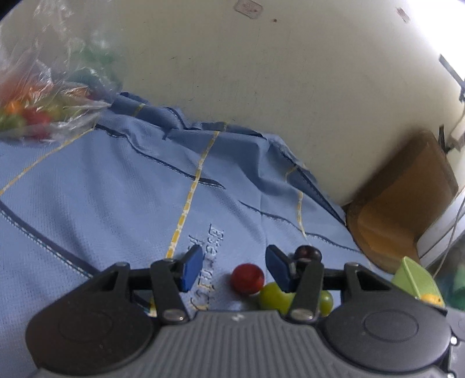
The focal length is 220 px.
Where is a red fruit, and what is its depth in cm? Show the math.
Pixel: (247, 277)
Edges: (230, 279), (264, 279)
Size in the image = 264 - 230 = 34 px
Actual size ≈ 2.5 cm
Distance from the camera = focal length · actual size / size in the image = 220 · 2.5 / 34 = 16.2 cm
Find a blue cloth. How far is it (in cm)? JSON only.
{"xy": [105, 200], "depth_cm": 15.6}
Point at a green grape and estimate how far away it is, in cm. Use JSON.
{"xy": [272, 298], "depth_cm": 14.5}
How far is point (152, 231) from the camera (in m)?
0.16
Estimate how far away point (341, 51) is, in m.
0.24
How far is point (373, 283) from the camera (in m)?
0.07
